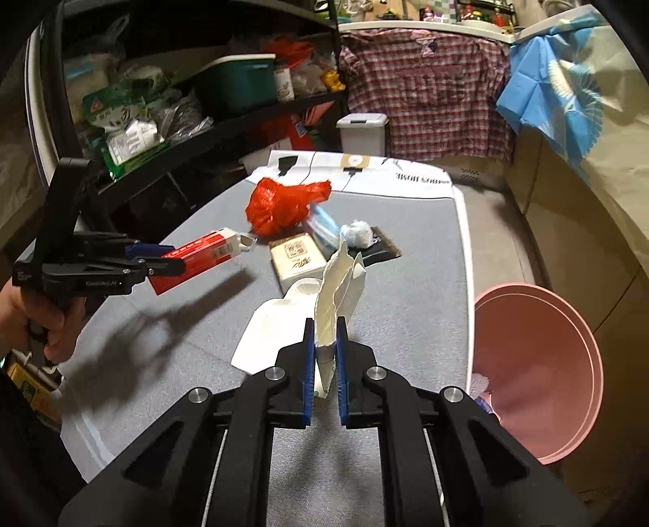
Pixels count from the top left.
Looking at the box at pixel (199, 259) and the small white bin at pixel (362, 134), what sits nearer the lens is the box.
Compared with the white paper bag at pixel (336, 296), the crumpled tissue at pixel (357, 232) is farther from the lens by 147 millimetres.
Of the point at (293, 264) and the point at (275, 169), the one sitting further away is the point at (275, 169).
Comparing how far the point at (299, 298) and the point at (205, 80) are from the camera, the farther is the point at (205, 80).
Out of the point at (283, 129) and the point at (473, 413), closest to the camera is the point at (473, 413).
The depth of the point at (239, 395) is 66 millimetres.
